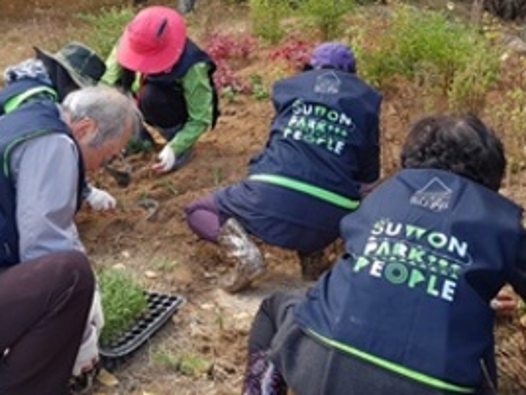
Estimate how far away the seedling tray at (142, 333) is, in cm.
300.0
